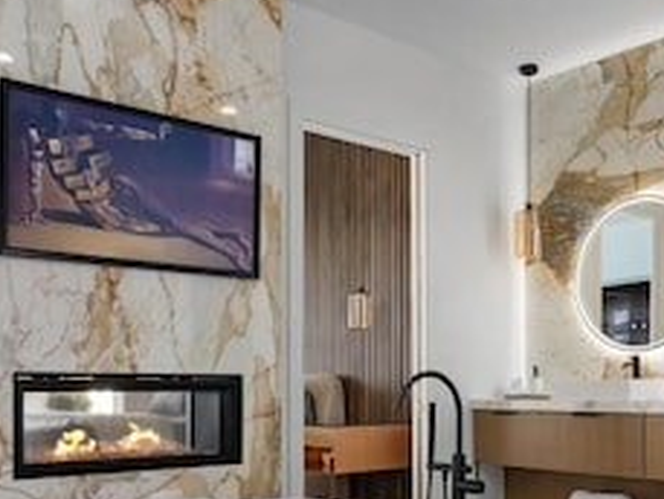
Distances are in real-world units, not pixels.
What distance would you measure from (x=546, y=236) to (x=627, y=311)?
0.79m

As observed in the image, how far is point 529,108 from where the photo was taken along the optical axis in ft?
19.6

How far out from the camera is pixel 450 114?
5.57 m

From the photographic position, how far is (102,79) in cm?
395

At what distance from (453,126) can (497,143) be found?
0.41 metres

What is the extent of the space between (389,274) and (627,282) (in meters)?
1.51

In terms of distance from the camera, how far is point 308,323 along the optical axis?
6.20 metres

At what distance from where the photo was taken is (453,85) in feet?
18.4

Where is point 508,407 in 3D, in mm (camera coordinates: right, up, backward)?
(1044, -930, -5040)

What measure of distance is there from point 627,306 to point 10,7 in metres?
3.54

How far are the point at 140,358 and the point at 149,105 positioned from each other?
43.0 inches

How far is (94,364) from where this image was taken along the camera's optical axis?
374 centimetres

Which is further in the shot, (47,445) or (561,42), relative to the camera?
(561,42)

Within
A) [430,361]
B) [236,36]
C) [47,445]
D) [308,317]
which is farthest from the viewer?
[308,317]

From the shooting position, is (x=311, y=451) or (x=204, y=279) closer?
(x=204, y=279)

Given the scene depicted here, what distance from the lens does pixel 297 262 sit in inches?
190

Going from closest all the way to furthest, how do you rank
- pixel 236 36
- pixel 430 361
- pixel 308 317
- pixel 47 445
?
1. pixel 47 445
2. pixel 236 36
3. pixel 430 361
4. pixel 308 317

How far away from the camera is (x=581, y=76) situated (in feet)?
18.5

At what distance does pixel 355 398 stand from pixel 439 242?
1.33m

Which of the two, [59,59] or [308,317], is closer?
[59,59]

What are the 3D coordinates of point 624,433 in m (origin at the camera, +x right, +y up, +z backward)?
(1.52, -0.95, -4.36)

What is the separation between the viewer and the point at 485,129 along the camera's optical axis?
18.9ft

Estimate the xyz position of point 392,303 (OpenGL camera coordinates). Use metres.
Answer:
(0.41, -0.36, -5.73)
